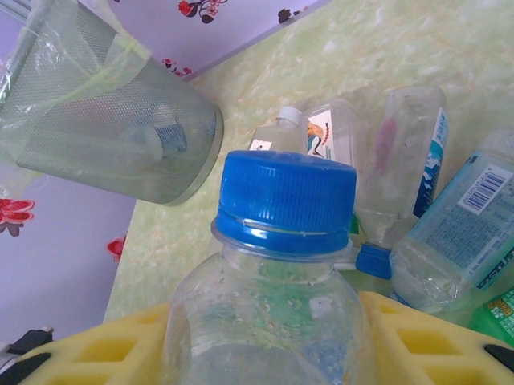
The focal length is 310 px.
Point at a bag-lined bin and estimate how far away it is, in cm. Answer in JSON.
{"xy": [104, 120], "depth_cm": 39.6}
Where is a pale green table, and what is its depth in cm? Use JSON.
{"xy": [385, 48], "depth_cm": 36.2}
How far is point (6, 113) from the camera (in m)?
0.328
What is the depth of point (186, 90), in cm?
50.3
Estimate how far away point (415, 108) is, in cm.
25.6
